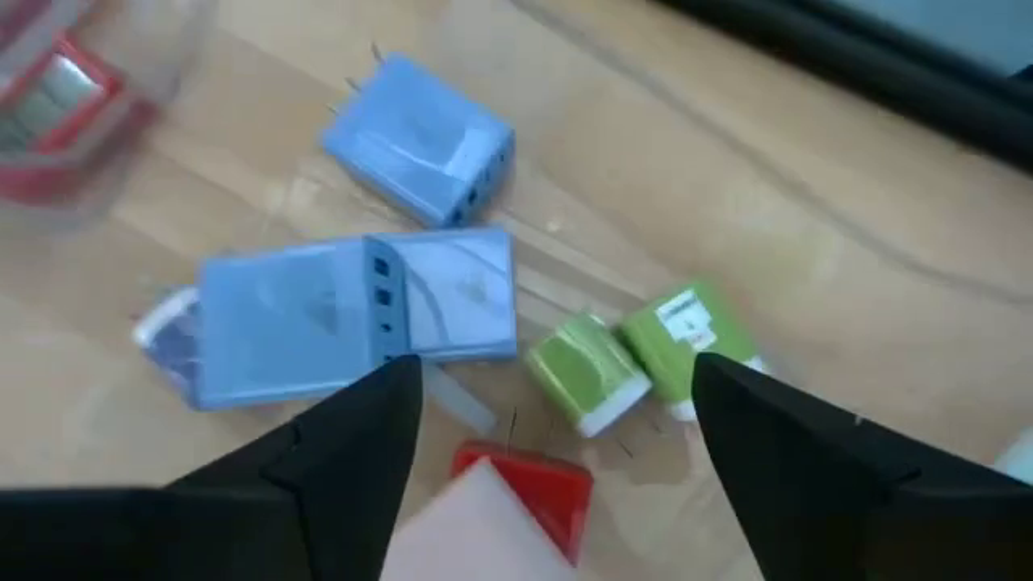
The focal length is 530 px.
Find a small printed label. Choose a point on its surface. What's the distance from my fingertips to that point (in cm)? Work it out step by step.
Where the fingertips would meet: at (565, 376), depth ~ 10.9 cm
Small printed label: at (683, 313), depth ~ 16.7 cm
Ahead = object depth - fingertip depth = 16.7 - 10.9 = 5.8 cm
Right of the fingertips ~ 4.3 cm
Down from the fingertips ~ -1.0 cm
Straight-line distance = sqrt(ahead**2 + right**2 + down**2) = sqrt(5.8**2 + 4.3**2 + (-1.0)**2) = 7.3 cm
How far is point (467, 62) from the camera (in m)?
0.226
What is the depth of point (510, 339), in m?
0.175
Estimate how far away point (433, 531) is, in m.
0.143
